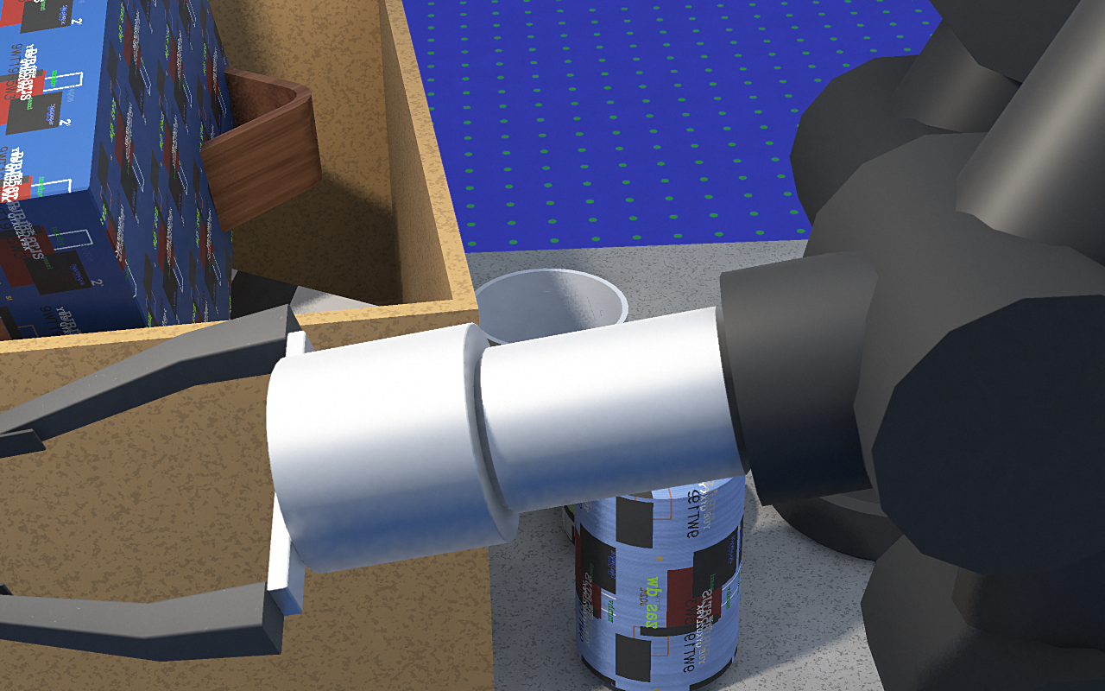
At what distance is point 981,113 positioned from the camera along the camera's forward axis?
0.833 metres

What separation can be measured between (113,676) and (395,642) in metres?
0.117

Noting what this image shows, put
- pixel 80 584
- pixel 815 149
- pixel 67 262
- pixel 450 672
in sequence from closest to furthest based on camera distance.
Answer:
1. pixel 67 262
2. pixel 80 584
3. pixel 450 672
4. pixel 815 149

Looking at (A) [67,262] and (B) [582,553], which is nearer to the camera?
(A) [67,262]

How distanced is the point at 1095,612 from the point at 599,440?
0.183 m

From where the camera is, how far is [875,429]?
48.3 cm

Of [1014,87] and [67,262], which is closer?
[67,262]

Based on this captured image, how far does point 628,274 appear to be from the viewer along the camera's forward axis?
1.181m

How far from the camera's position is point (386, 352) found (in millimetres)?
537

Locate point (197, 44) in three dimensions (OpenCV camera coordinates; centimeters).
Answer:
(-17.0, -14.4, 89.7)

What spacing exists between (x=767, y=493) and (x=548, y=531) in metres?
0.440

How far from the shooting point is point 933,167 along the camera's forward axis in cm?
53.0

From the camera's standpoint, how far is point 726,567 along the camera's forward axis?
0.818m

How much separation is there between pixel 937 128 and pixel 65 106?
0.384m

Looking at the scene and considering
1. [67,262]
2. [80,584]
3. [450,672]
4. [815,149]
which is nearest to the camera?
[67,262]

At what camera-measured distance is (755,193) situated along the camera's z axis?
9.104 feet

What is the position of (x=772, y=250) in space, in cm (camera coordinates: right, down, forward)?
(14.1, -6.1, 120.5)

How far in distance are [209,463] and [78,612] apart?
194mm

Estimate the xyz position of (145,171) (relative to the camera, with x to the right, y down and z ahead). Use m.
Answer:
(-0.162, -0.069, 0.748)

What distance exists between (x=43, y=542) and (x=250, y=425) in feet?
0.315

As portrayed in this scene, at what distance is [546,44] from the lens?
327.5 centimetres

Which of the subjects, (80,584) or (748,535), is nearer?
(80,584)

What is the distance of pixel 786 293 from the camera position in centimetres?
51.2
